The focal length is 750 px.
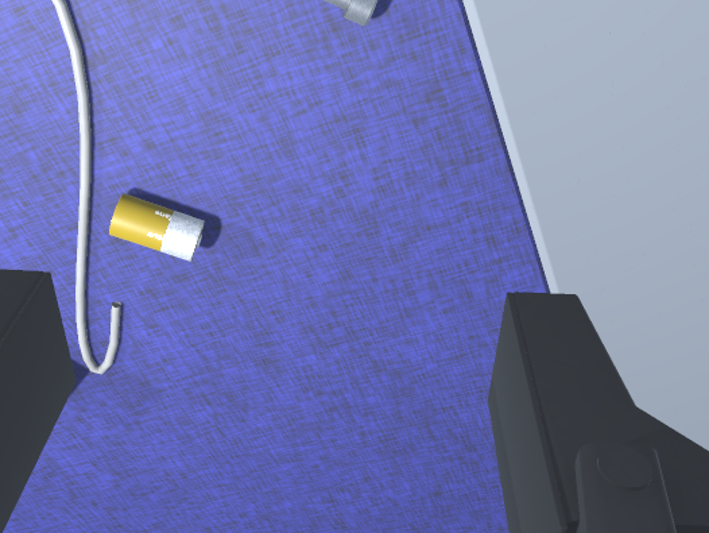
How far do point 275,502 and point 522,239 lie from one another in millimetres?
312

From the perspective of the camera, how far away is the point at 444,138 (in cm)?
42.1

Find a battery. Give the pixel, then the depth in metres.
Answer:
(157,227), 0.436 metres

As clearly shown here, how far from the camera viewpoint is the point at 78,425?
574 mm

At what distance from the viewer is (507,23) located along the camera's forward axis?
1.107 m

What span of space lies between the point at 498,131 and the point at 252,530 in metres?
0.409

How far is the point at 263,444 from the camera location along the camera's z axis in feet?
1.892

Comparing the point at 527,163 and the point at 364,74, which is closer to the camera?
the point at 364,74

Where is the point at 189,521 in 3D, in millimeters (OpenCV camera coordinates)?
(-140, 215, 637)

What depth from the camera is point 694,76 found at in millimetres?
1141

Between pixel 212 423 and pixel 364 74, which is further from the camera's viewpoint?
pixel 212 423

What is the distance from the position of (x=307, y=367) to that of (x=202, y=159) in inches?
6.73

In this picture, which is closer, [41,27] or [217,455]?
[41,27]

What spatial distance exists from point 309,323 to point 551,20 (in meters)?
0.787

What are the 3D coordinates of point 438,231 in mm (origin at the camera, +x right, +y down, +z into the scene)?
(51, -21, 457)

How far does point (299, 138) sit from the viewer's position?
425mm

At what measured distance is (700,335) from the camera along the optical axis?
143.5cm

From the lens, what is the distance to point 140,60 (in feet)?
1.318
